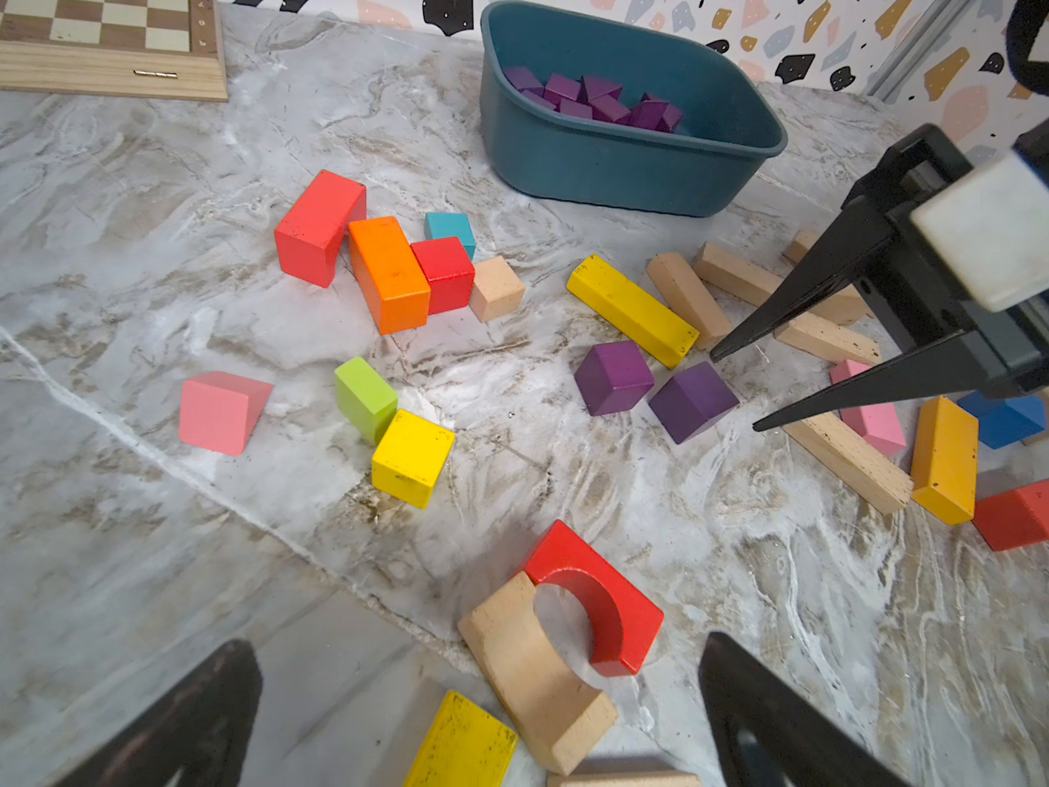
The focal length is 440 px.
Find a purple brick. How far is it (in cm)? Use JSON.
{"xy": [612, 378], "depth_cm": 24.0}
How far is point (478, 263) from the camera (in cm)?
27.5
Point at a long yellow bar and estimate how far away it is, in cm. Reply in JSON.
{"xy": [598, 285], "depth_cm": 29.7}
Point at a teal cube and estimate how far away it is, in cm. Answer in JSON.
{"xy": [445, 225], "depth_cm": 29.4}
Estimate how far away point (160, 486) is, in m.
0.194
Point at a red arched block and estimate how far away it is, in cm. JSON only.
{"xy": [625, 618], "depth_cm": 18.1}
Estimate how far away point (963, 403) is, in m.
0.330
